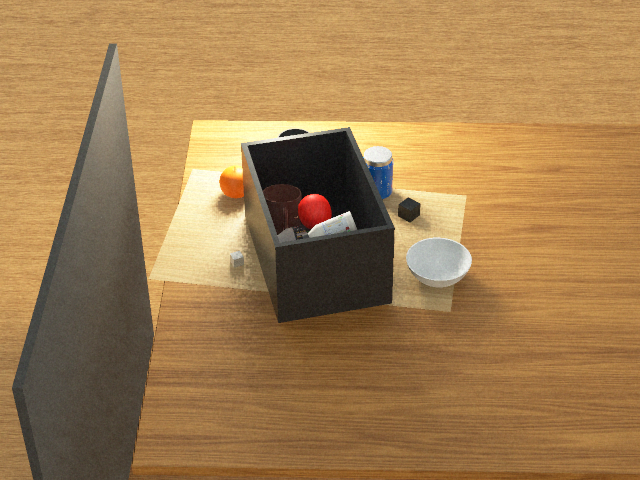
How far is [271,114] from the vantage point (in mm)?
4903

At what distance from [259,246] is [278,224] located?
0.296ft

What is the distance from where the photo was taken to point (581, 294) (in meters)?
2.947

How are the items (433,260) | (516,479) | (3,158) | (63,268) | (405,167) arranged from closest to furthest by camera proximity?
(516,479), (63,268), (433,260), (405,167), (3,158)

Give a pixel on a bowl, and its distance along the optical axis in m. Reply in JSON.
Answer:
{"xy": [438, 261], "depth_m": 3.024}

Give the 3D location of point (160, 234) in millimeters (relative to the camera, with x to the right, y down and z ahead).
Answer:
(-532, -18, 4378)

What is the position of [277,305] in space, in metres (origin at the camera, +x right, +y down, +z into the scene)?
(-0.092, 0.142, 2.852)

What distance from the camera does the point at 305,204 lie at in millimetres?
2935

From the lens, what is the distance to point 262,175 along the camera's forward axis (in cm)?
308.3

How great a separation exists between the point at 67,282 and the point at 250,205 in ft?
1.557

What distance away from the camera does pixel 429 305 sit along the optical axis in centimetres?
292.4

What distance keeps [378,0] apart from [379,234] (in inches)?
115.04

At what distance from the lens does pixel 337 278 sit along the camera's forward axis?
9.324 ft

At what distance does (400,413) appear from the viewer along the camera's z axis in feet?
8.793

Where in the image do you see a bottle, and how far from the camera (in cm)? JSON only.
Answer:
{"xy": [333, 226], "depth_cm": 282.8}

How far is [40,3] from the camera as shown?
554.1 cm

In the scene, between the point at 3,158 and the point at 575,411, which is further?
the point at 3,158

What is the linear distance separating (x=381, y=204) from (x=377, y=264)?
0.428 feet

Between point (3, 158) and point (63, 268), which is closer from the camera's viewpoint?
point (63, 268)
